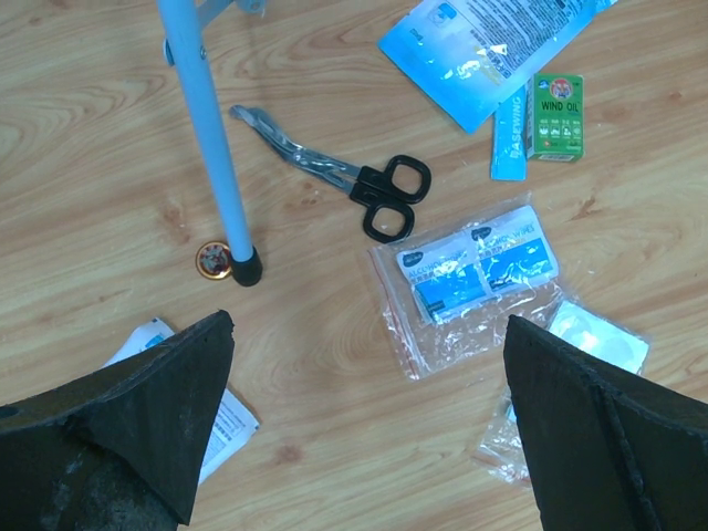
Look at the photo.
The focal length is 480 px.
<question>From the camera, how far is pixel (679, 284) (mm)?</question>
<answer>roughly 325 mm</answer>
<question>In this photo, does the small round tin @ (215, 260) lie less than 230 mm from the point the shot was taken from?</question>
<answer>no</answer>
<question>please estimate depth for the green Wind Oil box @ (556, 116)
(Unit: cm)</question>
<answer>roughly 31.9 cm</answer>
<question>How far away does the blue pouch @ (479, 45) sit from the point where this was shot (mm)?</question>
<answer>roughly 331 mm</answer>
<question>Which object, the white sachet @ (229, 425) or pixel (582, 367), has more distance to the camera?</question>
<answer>the white sachet @ (229, 425)</answer>
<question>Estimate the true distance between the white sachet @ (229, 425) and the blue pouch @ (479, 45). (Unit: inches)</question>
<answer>roughly 11.9 in</answer>
